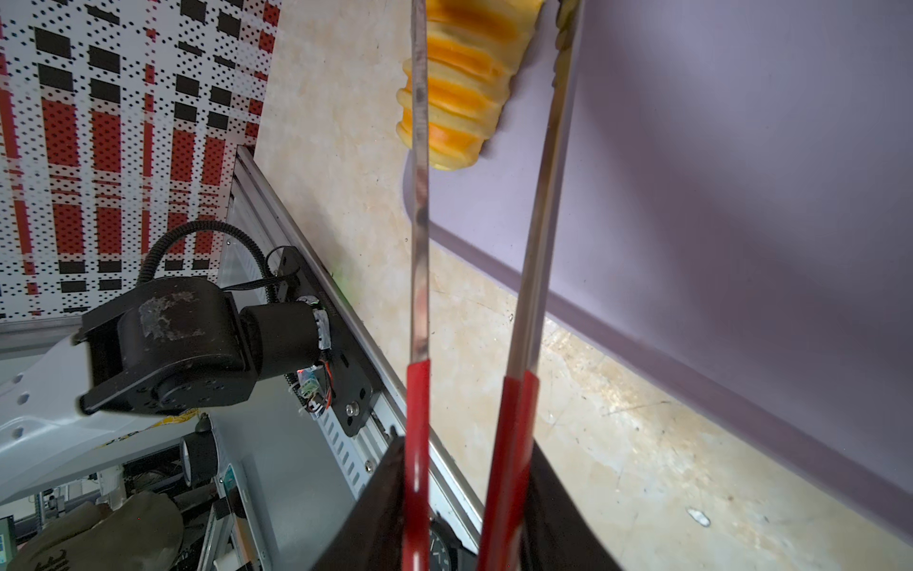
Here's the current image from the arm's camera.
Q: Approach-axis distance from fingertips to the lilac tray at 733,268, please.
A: Still 48 mm.
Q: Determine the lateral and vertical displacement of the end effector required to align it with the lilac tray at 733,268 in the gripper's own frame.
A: It's 106 mm right and 36 mm up in the gripper's frame.
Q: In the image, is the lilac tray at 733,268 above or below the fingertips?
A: In the image, the lilac tray at 733,268 is above the fingertips.
